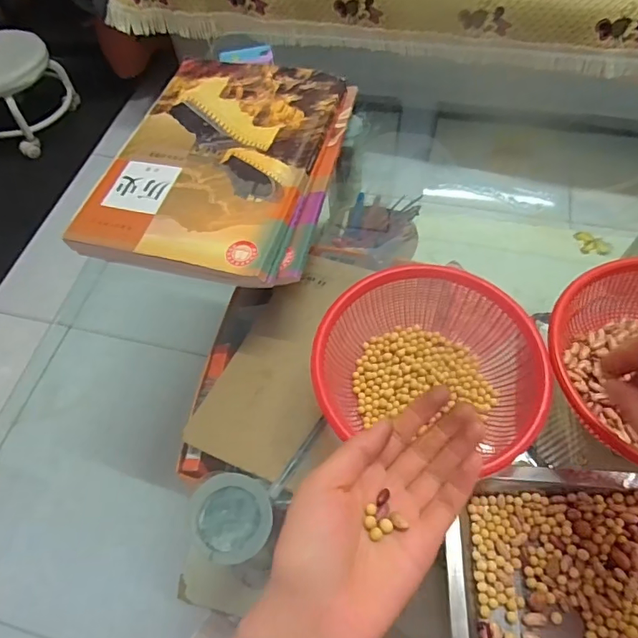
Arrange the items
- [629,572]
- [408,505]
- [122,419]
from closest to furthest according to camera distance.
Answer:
[408,505] < [629,572] < [122,419]

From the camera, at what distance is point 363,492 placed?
0.881 ft

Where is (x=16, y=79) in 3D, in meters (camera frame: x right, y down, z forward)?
(-0.721, -0.571, 1.125)

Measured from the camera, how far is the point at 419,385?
387 mm

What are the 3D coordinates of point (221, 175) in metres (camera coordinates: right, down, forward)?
(-0.099, -0.145, 0.476)

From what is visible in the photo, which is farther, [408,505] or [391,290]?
[391,290]

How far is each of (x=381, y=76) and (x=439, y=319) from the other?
1488 millimetres

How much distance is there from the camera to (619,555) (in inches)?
12.30

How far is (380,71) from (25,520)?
1.612 meters

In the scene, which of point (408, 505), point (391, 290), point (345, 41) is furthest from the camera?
point (345, 41)

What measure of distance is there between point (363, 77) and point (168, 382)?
4.256 ft

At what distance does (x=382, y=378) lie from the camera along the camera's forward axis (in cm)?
39.5

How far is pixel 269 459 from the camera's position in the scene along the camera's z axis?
418 mm

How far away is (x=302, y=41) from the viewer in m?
0.987

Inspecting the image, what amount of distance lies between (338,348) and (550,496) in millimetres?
189

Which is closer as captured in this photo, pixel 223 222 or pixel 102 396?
pixel 223 222

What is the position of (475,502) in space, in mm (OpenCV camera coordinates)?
(113, 132, 339)

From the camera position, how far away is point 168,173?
0.489 metres

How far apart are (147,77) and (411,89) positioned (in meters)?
0.953

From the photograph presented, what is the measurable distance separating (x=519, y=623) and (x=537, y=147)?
6.024ft

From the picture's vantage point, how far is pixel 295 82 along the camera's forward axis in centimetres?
54.5

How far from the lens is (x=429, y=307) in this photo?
41.3cm
